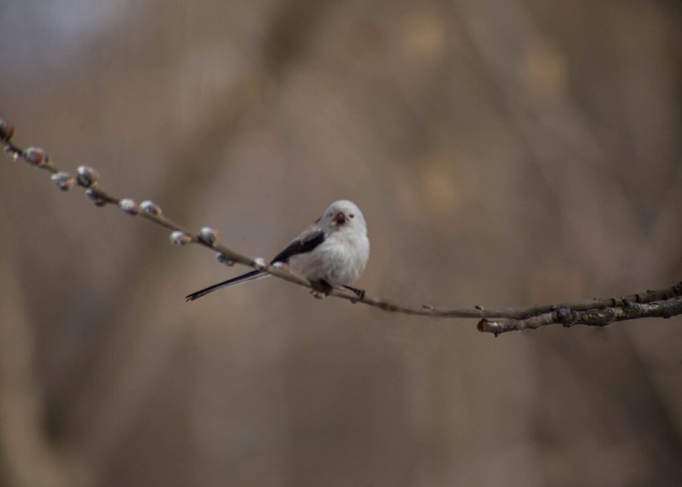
Estimate how far from the lens the bird at pixel 320,252 is. Answer: About 0.56 m
Can you tell how far point 315,270 is from the camera? Answer: About 0.56 m
